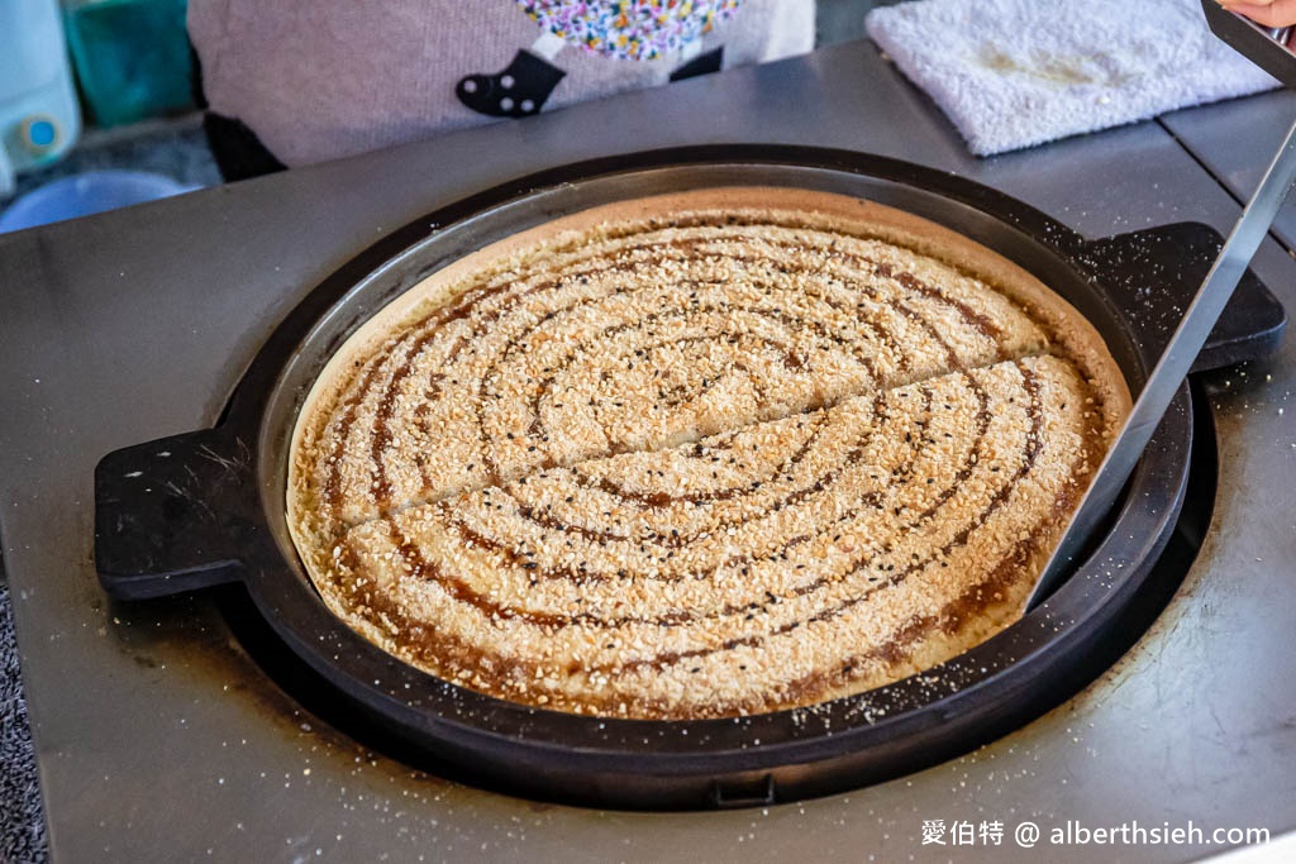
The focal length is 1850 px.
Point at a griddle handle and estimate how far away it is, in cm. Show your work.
Location: (1173, 283)
Edges: (1090, 242), (1277, 343)
Span in the image = √((1277 − 1090)² + (343 − 242)²) = 213 px
Physical span ≈ 10.7 cm
Distance = focal length × physical span / span in the image = 1850 × 10.7 / 213 = 92.9 cm
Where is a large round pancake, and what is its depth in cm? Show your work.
Location: (651, 434)
Edges: (294, 519), (1111, 363)
Span in the image = √((1111 − 294)² + (519 − 363)²) = 832 px
Physical span ≈ 41.8 cm
Distance = focal length × physical span / span in the image = 1850 × 41.8 / 832 = 92.9 cm
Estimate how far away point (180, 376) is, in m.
0.949
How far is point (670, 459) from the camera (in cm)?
90.6
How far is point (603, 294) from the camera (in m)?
0.993
